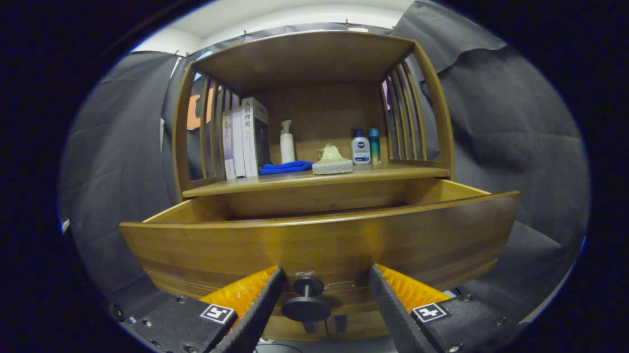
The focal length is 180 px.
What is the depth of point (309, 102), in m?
0.559
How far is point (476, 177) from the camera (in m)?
0.581
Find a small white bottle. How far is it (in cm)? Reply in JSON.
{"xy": [359, 143], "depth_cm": 56.4}
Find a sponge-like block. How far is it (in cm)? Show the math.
Location: (330, 168)
Endpoints: (313, 169), (352, 165)
Size in pixels = sqrt((352 - 313)^2 + (169 - 165)^2) = 39 px
Physical size ≈ 7.0 cm
Distance = focal length * physical size / size in pixels = 180 * 7.0 / 39 = 32.3 cm
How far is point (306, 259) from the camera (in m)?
0.140
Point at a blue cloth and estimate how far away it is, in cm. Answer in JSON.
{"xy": [300, 165], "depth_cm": 47.6}
